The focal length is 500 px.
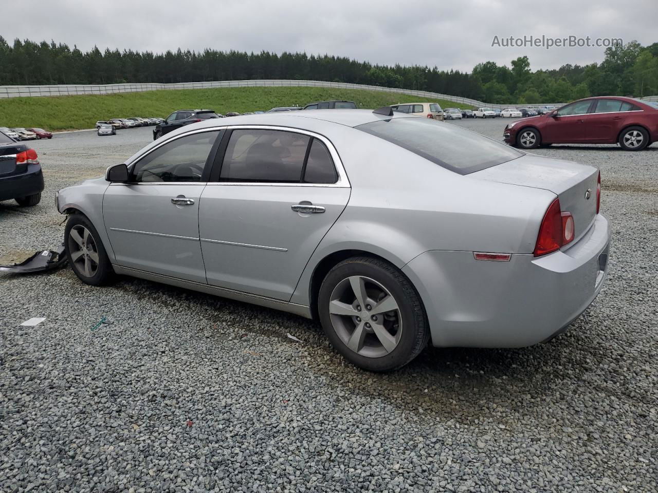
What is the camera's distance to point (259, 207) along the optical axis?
11.0 ft

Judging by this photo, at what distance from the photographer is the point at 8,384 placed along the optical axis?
121 inches

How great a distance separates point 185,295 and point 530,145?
1305cm

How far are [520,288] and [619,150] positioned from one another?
13.9 meters

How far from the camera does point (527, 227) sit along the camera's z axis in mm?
2434

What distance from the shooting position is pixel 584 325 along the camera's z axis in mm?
3594

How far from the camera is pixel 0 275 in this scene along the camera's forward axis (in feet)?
17.3

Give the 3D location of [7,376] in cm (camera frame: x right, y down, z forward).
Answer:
(-205, 83, 317)

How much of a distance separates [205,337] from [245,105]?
261ft

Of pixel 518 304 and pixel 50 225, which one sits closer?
pixel 518 304

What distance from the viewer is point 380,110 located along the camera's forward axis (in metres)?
3.80

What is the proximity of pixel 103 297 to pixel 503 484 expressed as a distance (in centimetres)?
372

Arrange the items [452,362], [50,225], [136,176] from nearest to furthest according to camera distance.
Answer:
[452,362], [136,176], [50,225]

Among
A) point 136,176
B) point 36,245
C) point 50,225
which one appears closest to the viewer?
point 136,176

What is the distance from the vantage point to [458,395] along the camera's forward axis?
281cm

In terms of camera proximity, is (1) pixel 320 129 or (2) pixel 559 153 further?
(2) pixel 559 153

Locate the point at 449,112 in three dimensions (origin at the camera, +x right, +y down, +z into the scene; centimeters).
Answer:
(1278, -1426, 5281)

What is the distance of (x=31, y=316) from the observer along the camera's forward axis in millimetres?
4125

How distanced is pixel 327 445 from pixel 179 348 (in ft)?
4.92

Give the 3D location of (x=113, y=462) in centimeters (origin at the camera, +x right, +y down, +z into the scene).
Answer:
(-103, 103, 237)

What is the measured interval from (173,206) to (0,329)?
1670 millimetres

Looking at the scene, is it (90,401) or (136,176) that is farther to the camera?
(136,176)

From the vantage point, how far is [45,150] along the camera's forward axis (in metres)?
26.2
